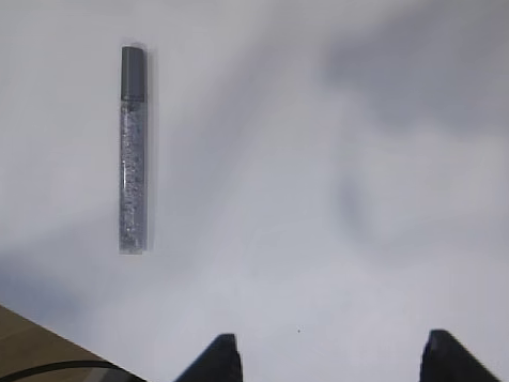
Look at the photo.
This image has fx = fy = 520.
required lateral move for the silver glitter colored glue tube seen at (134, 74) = left
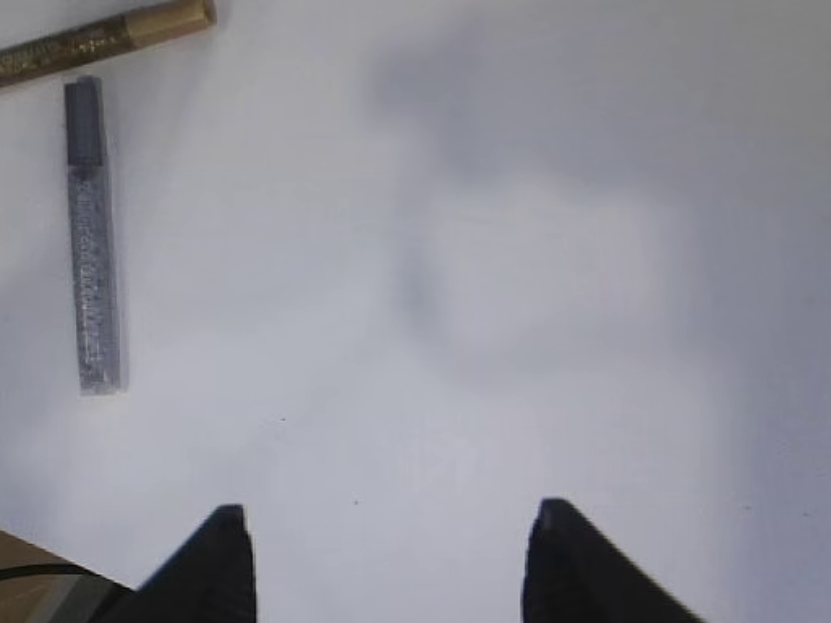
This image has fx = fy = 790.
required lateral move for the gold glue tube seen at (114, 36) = left
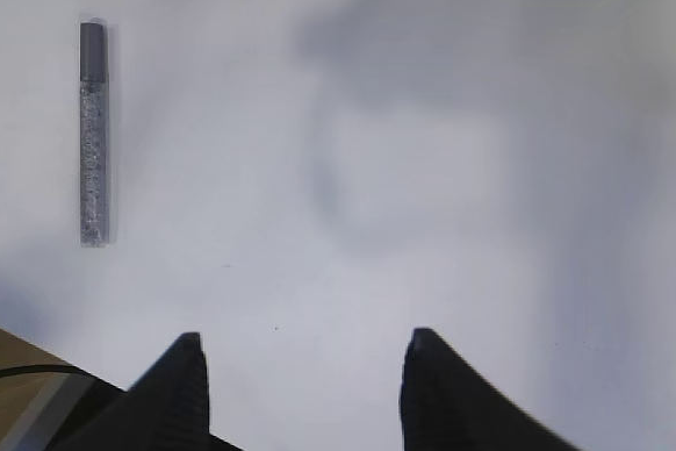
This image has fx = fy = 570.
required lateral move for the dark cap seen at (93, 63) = left
